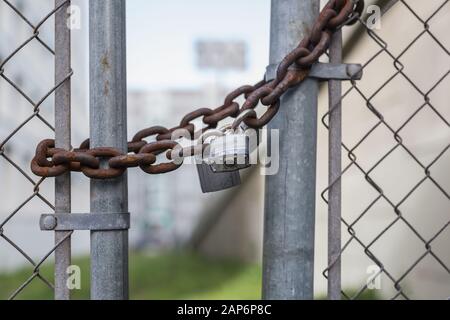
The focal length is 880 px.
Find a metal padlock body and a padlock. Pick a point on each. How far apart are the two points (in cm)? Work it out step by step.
Metal padlock body: at (230, 152), depth ≈ 103.3 cm
Padlock: at (212, 176), depth ≈ 108.5 cm
Gap across the image ≈ 3.7 cm
Depth gap = 108.5 − 103.3 = 5.2 cm
Straight-line distance = √(gap across the image² + depth gap²) = √(3.7² + 5.2²) = 6.4 cm
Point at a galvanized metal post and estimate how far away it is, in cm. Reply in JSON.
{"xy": [334, 177], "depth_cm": 113.4}
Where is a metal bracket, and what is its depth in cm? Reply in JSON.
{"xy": [325, 71], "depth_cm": 112.1}
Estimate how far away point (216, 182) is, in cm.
108.7
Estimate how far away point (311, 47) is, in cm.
110.4
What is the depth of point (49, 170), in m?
1.040
